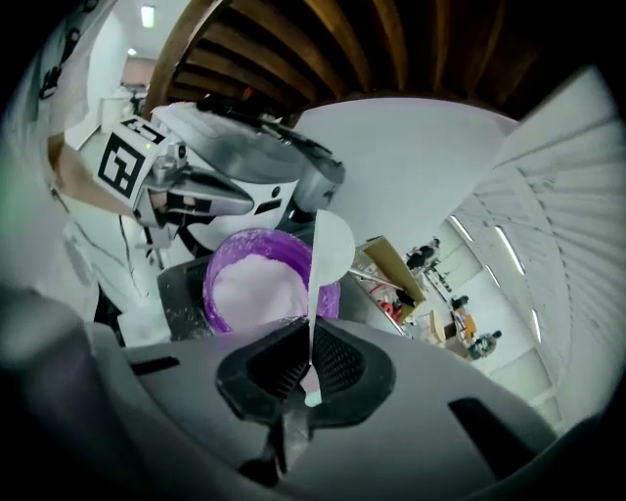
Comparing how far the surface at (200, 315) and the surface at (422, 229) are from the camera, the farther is the surface at (422, 229).
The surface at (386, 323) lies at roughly 0.47 m from the camera.
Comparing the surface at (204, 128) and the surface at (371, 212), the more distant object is the surface at (371, 212).
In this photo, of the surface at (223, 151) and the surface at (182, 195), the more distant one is the surface at (223, 151).
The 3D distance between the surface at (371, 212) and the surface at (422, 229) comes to 0.50 m.
